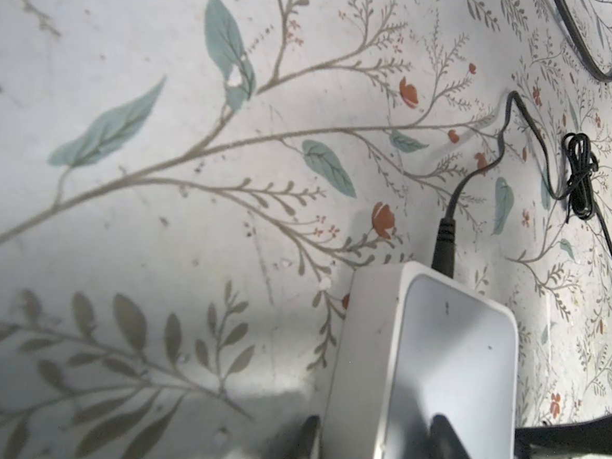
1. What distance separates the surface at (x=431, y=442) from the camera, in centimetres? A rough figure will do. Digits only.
8
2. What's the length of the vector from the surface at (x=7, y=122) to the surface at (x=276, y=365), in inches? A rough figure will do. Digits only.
3
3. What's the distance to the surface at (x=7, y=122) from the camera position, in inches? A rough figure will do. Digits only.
3
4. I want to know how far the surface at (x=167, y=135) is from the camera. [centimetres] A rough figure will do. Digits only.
9
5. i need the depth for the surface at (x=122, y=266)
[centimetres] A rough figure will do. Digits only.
8
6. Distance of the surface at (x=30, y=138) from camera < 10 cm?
yep
